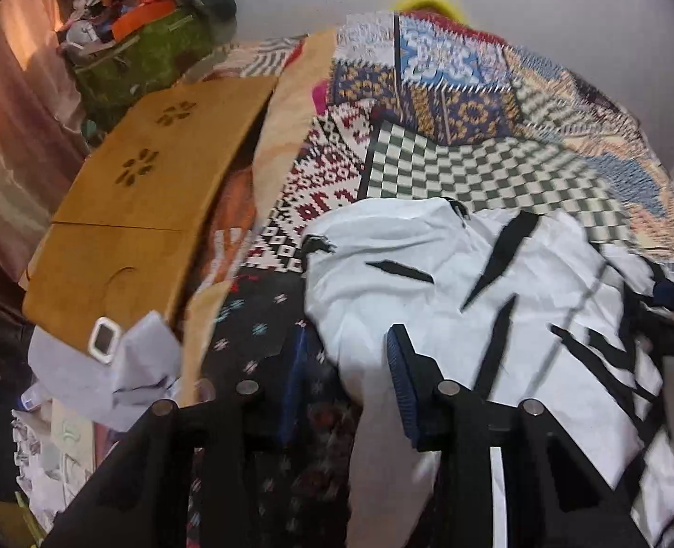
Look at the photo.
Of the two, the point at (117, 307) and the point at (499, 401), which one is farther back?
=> the point at (117, 307)
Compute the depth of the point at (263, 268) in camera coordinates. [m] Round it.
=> 0.18 metres
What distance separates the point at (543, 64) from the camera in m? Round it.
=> 0.36 metres
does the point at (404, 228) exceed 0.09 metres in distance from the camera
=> yes
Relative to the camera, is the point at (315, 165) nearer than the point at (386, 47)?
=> yes
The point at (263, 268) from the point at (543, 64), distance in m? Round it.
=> 0.66 metres
